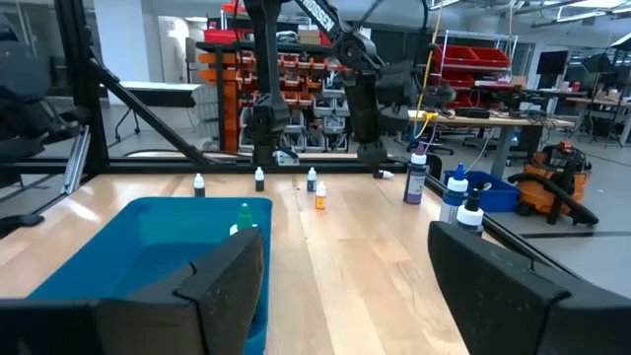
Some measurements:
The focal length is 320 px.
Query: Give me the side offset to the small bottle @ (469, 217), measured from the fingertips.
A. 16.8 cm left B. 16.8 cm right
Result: B
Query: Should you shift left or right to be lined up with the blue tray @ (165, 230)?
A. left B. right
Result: A
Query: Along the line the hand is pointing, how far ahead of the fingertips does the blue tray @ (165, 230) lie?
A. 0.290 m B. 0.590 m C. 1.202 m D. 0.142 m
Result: A
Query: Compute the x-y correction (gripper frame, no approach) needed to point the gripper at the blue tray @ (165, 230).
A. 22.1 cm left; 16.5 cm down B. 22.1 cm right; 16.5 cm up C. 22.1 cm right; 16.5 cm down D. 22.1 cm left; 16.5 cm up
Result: A
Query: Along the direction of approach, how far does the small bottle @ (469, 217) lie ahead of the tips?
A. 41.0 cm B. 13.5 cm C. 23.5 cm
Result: C
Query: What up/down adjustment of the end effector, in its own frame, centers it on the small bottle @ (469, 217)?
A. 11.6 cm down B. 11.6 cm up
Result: A
